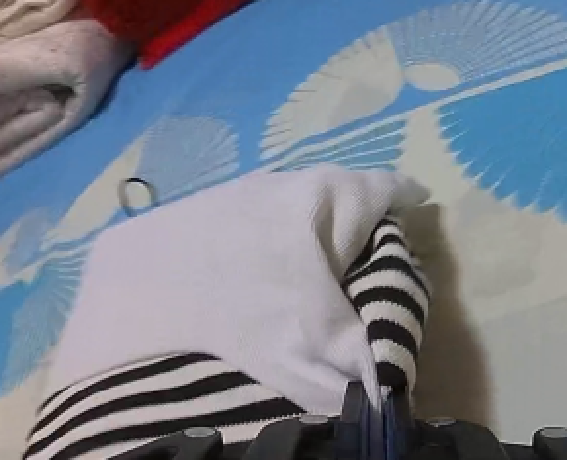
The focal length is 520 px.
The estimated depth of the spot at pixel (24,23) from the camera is 79.9 cm.
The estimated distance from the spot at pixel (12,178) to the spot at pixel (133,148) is 46.3 cm.
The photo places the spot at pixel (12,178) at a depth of 92.4 cm.
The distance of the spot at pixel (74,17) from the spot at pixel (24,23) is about 9.8 cm.
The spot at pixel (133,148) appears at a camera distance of 61.8 cm.
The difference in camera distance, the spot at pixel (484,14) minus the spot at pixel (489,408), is 19.9 cm.
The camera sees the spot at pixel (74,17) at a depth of 81.2 cm.
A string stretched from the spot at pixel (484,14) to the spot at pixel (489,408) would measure 34.5 cm.
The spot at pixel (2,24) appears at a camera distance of 80.3 cm.
